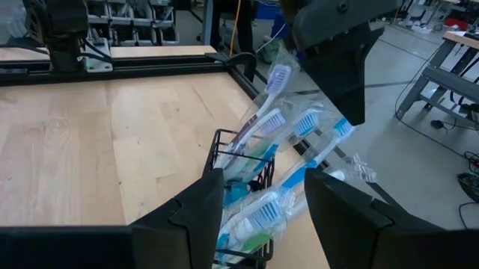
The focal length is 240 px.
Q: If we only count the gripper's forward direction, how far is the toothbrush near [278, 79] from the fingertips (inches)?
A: Approximately 5.3 inches
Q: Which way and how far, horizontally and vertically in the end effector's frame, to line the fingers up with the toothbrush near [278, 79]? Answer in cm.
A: 2.5 centimetres right and 2.5 centimetres up
